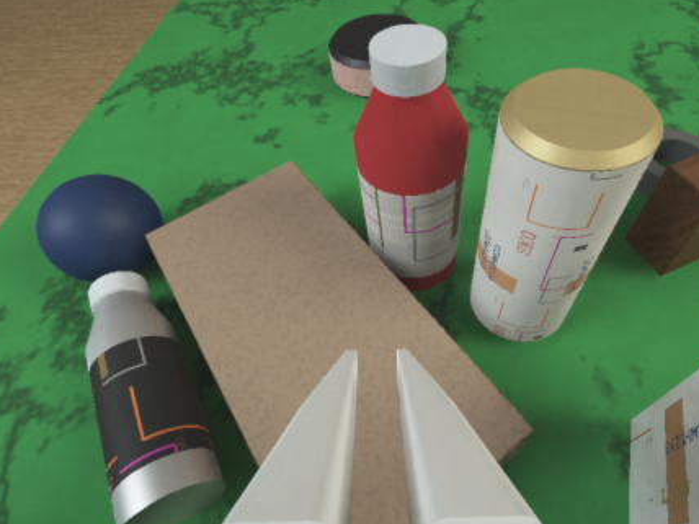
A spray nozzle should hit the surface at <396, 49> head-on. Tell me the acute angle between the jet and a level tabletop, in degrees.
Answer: 90
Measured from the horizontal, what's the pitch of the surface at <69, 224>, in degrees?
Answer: 36
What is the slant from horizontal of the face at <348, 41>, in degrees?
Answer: 0
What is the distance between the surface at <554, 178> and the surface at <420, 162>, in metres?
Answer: 0.060
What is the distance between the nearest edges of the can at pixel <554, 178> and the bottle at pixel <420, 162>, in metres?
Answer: 0.015
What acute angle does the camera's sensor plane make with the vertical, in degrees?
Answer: 54
